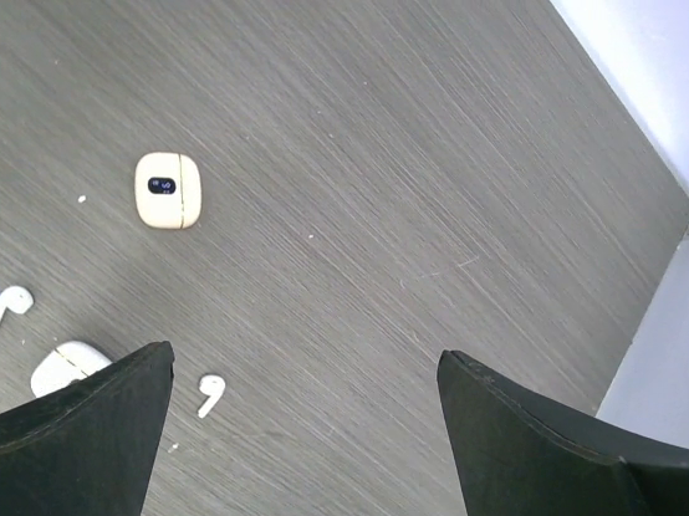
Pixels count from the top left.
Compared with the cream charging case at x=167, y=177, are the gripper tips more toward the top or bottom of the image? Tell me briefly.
The gripper tips are nearer the bottom of the image than the cream charging case at x=167, y=177.
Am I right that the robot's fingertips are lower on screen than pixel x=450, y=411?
No.
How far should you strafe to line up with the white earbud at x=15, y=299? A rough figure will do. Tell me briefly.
Close to 0.18 meters to the left.
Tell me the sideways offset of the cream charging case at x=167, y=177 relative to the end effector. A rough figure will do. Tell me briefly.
Roughly 0.10 meters to the left for the cream charging case at x=167, y=177.
